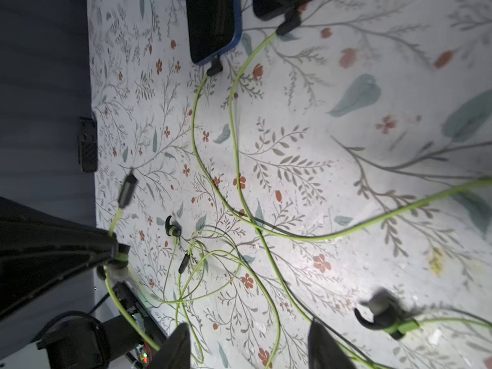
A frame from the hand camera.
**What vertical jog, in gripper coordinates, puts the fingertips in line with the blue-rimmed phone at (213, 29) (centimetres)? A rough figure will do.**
up 13

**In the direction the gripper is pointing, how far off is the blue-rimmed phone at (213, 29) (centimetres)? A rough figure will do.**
20

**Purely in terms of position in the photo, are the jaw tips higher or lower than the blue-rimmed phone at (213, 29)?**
Lower.

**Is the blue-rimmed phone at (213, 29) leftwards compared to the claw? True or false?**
True.

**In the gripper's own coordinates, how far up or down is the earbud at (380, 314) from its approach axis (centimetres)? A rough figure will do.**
down 4

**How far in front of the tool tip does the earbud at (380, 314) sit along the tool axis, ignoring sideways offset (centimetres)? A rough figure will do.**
4

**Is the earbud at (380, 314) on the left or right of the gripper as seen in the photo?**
right

